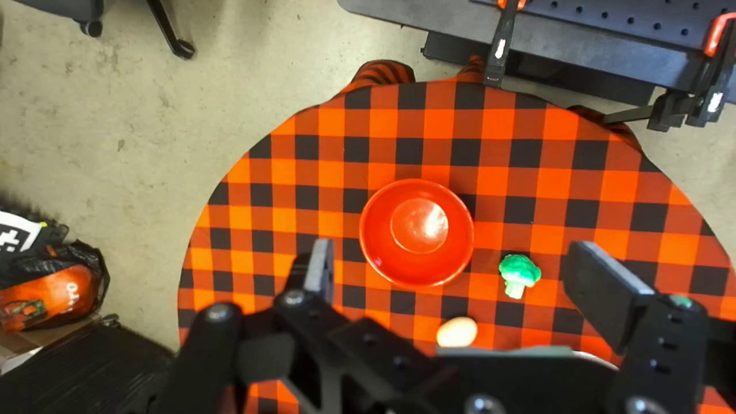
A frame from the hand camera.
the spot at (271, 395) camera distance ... 82.0 cm
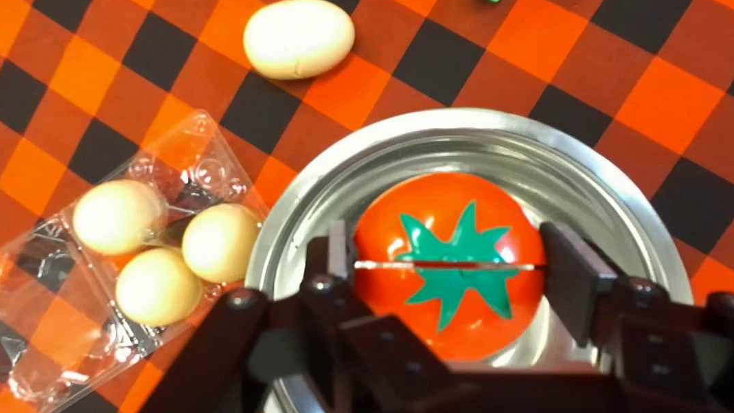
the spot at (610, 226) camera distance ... 22.9 cm
